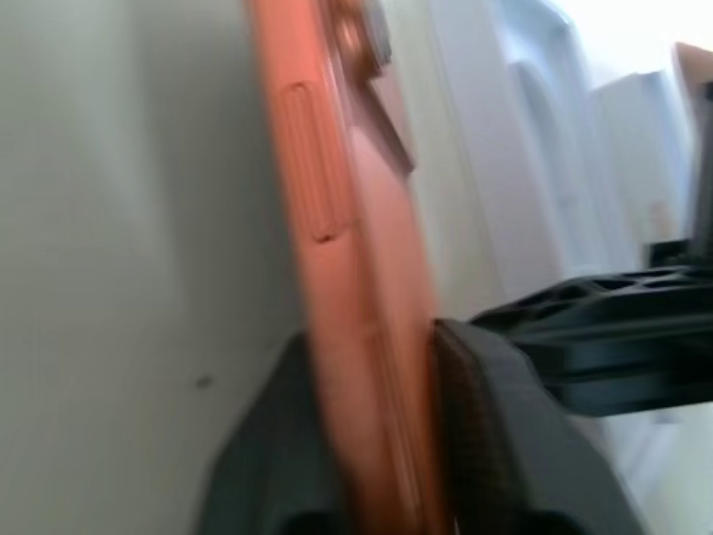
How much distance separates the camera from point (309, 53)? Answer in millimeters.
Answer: Roughly 69mm.
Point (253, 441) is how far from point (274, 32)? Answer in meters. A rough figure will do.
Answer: Roughly 0.05m.
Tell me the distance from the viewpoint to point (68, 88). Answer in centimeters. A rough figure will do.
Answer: Roughly 9cm.
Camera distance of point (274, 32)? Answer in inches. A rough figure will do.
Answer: Roughly 3in.
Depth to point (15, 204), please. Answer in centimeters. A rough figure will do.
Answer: Roughly 8cm.
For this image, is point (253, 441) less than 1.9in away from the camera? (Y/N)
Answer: N.
